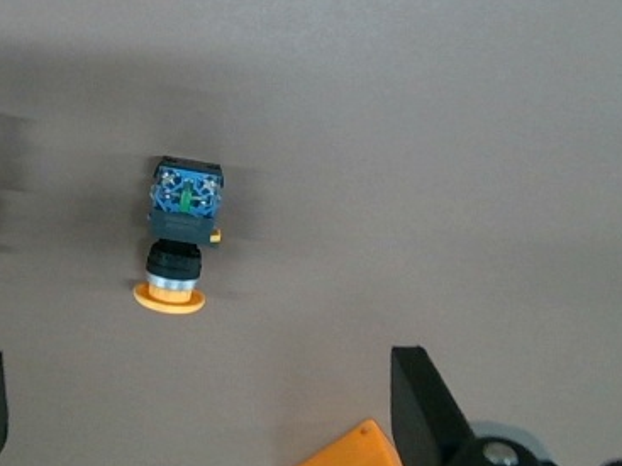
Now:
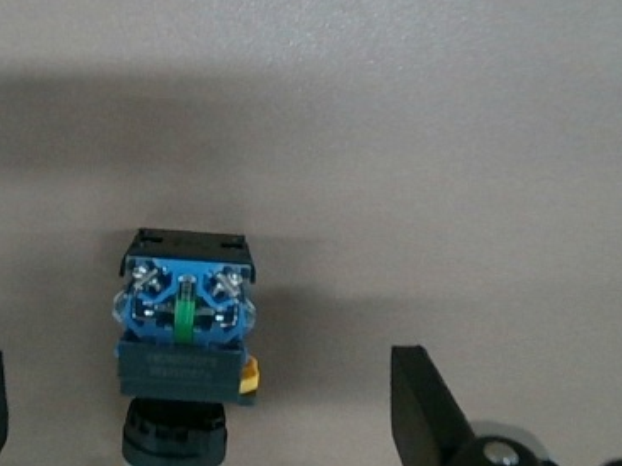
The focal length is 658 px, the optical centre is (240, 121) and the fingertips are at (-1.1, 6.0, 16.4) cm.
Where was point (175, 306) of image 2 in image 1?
[181, 194]
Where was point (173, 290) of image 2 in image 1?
[181, 186]
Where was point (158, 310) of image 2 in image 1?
[172, 195]
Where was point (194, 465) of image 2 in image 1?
[183, 274]
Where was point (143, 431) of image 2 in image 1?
[159, 256]
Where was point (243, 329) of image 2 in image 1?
[215, 208]
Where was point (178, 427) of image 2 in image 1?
[177, 255]
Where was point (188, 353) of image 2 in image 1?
[186, 218]
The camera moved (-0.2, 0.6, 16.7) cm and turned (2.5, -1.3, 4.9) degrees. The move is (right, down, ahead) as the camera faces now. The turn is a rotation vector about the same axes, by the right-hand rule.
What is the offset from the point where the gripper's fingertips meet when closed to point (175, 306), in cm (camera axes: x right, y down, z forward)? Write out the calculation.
Match in image 1: (181, 194)
Lens distortion: small
With the camera's turn undone = (181, 194) rotated by (-2.5, 1.3, -4.9) degrees = (203, 227)
Disparity in y = 227 - 306 = -79 px
Pixels from centre = 227 - 121 = 106 px
Depth = (focal length * move down - pixels from centre * move ahead) / disparity = (658 * 0.6 - 106 * 16.7) / (-79) = (394.8 - 1770.2) / (-79) = -1375.4 / (-79) = 17.4 cm
Right of the camera = (x - centre x) * depth / focal length = (175 - 240) * 17.4 / 658 = -1.7 cm
Down from the camera = (y - centre y) * depth / focal length = (306 - 121) * 17.4 / 658 = 4.9 cm
Offset = (right, down, depth) - fingertips = (-1.7, 4.9, 17.4) - (-1.1, 6.0, 16.4) = (-0.6, -1.1, 1.0) cm
Between the fingers? maybe
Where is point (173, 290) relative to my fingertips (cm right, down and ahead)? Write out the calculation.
Match in image 1: (181, 186)
Lens distortion: small
With the camera's turn undone = (181, 186) rotated by (-2.5, 1.3, -4.9) degrees = (203, 219)
Disparity in y = 219 - 290 = -71 px
Pixels from centre = 219 - 121 = 98 px
Depth = (focal length * move down - pixels from centre * move ahead) / disparity = (658 * 0.6 - 98 * 16.7) / (-71) = (394.8 - 1636.6) / (-71) = -1241.8 / (-71) = 17.5 cm
Right of the camera = (x - centre x) * depth / focal length = (173 - 240) * 17.5 / 658 = -1.8 cm
Down from the camera = (y - centre y) * depth / focal length = (290 - 121) * 17.5 / 658 = 4.5 cm
Offset = (right, down, depth) - fingertips = (-1.8, 4.5, 17.5) - (-1.1, 6.0, 16.4) = (-0.7, -1.5, 1.1) cm
Between the fingers? maybe
